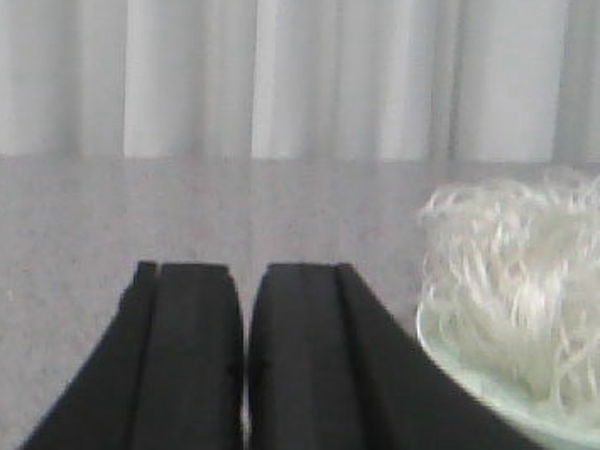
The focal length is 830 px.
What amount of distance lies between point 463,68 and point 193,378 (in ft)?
2.585

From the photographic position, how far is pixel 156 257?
1.865 ft

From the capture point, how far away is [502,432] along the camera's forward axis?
0.079 metres

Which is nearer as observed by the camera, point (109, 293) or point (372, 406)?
point (372, 406)

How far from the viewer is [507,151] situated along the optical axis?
0.854m

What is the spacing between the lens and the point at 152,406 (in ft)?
0.279

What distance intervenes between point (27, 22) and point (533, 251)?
1.765 feet

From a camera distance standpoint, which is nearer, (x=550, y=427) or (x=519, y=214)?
(x=550, y=427)

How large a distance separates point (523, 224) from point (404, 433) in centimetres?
37.6

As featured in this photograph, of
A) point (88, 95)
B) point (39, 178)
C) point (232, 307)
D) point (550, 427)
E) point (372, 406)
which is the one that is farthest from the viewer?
point (88, 95)

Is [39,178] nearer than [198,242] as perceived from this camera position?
No

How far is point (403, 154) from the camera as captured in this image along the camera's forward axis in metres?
0.840

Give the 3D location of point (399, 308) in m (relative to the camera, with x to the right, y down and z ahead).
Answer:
(0.059, 0.049, 0.512)

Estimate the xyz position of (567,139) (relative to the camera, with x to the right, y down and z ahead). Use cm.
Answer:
(27.2, -8.8, 86.4)

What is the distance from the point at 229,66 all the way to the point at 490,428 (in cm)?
74.4

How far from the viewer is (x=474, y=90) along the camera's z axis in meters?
0.843

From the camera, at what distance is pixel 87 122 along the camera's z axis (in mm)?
803

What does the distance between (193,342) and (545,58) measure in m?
0.784

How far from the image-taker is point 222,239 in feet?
2.001

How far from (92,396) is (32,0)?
0.739 m

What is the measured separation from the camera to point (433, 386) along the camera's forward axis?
8.6cm

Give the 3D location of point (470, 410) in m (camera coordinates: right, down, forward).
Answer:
(0.016, 0.017, 0.082)

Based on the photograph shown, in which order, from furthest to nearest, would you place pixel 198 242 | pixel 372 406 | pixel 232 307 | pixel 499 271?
1. pixel 198 242
2. pixel 499 271
3. pixel 232 307
4. pixel 372 406
